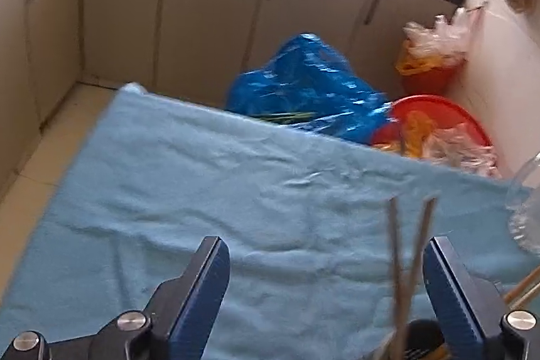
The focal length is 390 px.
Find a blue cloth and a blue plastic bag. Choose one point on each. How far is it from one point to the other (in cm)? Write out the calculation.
Blue cloth: pixel (164, 174), depth ~ 40.8 cm
Blue plastic bag: pixel (307, 89), depth ~ 85.6 cm
Offset in the image plane ~ 20.8 cm
Depth offset = 85.6 - 40.8 = 44.8 cm
Straight-line distance = sqrt(offset in the image plane**2 + depth offset**2) = sqrt(20.8**2 + 44.8**2) = 49.4 cm
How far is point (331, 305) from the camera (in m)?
0.357
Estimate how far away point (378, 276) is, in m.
0.398
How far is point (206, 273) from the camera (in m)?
0.094
